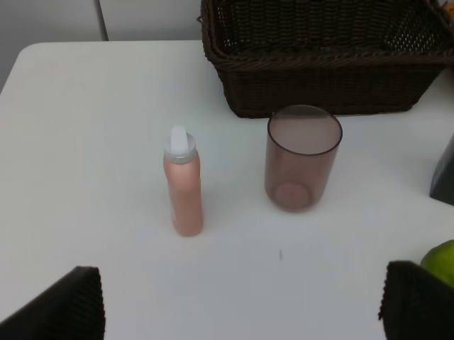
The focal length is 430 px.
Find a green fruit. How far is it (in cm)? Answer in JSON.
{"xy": [441, 259], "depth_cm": 36.5}
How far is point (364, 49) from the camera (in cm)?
64.9
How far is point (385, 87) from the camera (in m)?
0.511
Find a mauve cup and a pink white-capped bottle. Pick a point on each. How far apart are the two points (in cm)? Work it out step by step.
Mauve cup: pixel (301, 157), depth ≈ 38.3 cm
Pink white-capped bottle: pixel (184, 185), depth ≈ 38.2 cm
Difference across the image ≈ 10.7 cm
Depth difference = 38.3 - 38.2 = 0.1 cm
Straight-line distance = √(difference across the image² + depth difference²) = √(10.7² + 0.1²) = 10.7 cm
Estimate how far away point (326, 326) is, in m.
0.381
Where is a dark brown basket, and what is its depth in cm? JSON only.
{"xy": [320, 64], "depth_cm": 46.4}
